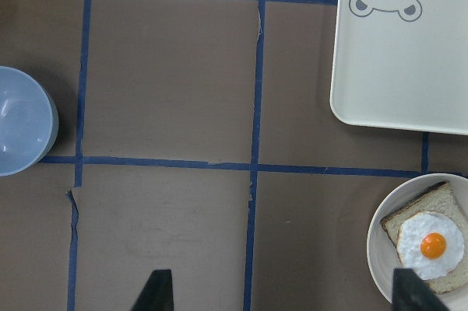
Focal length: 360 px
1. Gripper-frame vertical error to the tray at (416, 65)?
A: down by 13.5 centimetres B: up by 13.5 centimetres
B
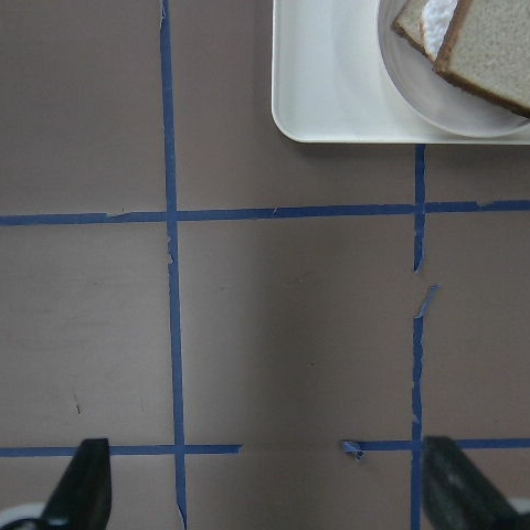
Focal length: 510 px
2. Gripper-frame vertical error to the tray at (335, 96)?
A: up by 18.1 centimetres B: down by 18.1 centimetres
A
